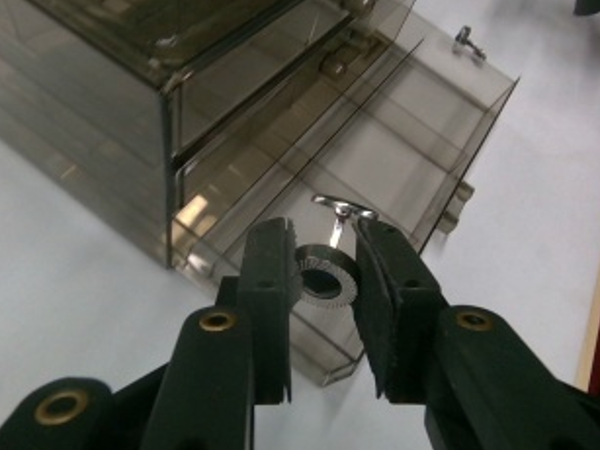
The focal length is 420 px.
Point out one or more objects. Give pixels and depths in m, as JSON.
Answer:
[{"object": "small silver cufflink", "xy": [327, 276], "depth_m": 0.104}]

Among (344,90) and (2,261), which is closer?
(2,261)

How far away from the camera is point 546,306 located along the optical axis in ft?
0.749

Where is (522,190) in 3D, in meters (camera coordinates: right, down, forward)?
(0.137, -0.021, 0.267)

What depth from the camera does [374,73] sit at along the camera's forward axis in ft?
0.925

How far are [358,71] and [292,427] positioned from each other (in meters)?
0.216

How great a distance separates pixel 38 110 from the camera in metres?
0.144

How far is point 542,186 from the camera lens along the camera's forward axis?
275 mm

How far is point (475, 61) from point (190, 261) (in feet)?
0.763

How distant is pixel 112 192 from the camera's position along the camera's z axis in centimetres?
15.6

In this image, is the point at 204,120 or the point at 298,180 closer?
the point at 204,120

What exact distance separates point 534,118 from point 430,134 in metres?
0.097

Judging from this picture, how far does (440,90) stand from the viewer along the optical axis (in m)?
0.293

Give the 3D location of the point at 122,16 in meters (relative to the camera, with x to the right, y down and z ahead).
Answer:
(-0.045, -0.052, 0.103)

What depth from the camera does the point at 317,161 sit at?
0.231 m

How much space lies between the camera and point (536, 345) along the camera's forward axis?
0.702 feet

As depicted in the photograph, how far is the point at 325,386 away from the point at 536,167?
0.683 feet
